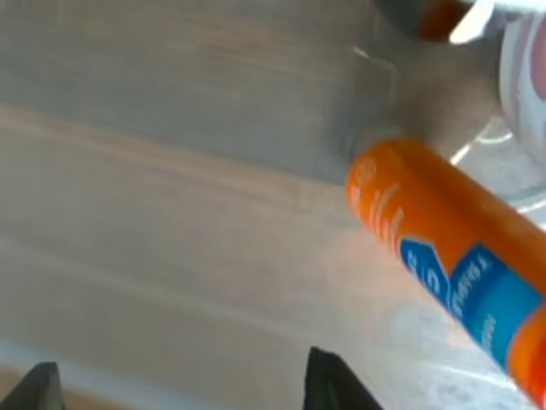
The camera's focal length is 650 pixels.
Camera-to-surface at column 39, row 303 range? (Unit: centimeters) Answer in JSON.
=> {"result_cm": 24.6}
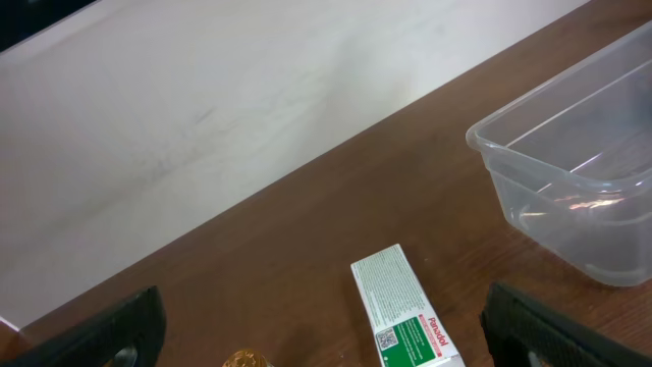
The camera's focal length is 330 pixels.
Camera-to-surface at column 247, row 94 range? (Unit: centimeters) Answer in JSON.
=> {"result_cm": 56.7}
